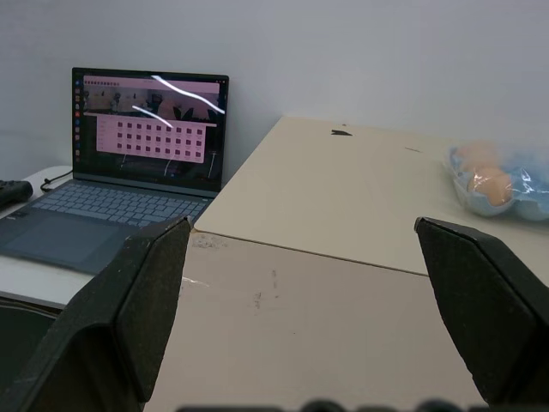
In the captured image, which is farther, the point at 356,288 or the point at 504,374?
the point at 356,288

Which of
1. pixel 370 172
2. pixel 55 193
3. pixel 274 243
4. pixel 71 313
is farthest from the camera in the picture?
pixel 55 193

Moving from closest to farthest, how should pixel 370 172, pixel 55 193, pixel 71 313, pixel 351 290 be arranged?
pixel 71 313, pixel 351 290, pixel 370 172, pixel 55 193

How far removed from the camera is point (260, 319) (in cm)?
22.6

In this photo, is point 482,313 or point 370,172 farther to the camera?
point 370,172

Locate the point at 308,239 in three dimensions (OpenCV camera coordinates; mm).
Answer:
(31, 28, 307)

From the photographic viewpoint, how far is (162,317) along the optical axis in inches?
3.08

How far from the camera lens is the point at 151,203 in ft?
2.04

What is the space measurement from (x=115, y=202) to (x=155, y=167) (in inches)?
3.85

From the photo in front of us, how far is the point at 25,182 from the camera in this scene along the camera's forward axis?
0.61 meters

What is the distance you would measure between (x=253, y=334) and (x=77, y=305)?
0.17 metres

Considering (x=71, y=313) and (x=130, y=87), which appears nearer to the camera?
(x=71, y=313)

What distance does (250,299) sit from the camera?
0.793 ft

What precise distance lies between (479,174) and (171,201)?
1.630 feet

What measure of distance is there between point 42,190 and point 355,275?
24.70 inches

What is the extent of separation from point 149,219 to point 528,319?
57.6 cm

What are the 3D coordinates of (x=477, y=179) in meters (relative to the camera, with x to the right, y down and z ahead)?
(0.206, -0.029, 0.339)

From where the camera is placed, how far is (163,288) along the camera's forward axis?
7.9cm

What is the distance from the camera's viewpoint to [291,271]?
0.883 feet

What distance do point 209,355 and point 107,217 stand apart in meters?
0.45

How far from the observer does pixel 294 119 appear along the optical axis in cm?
63.4

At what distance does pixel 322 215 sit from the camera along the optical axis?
344 mm

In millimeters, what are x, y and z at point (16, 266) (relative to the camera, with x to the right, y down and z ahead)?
(-348, 79, 453)
